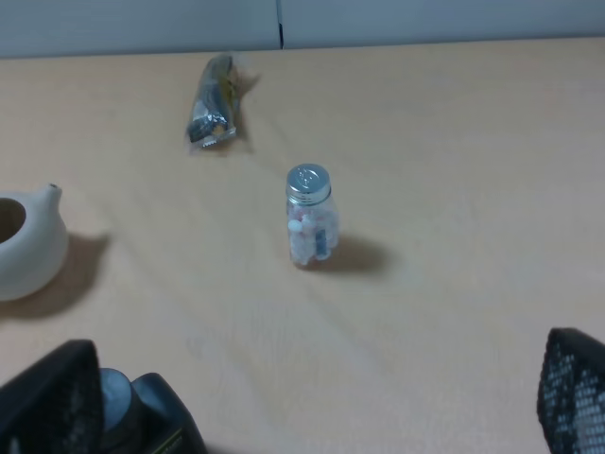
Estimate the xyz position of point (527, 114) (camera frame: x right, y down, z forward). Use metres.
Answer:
(0.218, -0.111, 0.570)

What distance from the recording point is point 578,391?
9.3 centimetres

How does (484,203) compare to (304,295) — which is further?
(484,203)

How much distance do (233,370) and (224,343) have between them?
0.88 inches

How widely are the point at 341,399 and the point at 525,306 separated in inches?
6.11

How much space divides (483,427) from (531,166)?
0.254 metres

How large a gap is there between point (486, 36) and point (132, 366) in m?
0.517

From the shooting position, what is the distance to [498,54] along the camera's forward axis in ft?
2.087

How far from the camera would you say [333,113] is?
0.581m

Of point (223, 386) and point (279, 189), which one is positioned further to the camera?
point (279, 189)

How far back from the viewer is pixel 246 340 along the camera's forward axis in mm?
420

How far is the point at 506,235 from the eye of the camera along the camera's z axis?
1.558ft

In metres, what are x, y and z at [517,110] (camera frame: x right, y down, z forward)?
(0.211, -0.116, 0.575)

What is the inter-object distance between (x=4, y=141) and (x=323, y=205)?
1.165 ft

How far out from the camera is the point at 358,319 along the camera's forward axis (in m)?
0.428

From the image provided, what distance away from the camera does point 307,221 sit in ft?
1.367

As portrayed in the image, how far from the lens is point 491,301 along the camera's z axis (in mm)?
434

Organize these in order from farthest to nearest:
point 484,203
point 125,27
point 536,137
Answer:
point 125,27, point 536,137, point 484,203

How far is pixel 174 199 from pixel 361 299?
0.193 metres

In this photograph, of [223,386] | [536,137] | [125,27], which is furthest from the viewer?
[125,27]

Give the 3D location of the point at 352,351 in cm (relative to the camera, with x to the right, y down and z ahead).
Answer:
(3.4, 8.8, 41.2)

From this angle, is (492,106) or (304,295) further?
(492,106)

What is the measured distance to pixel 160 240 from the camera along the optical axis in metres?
0.483
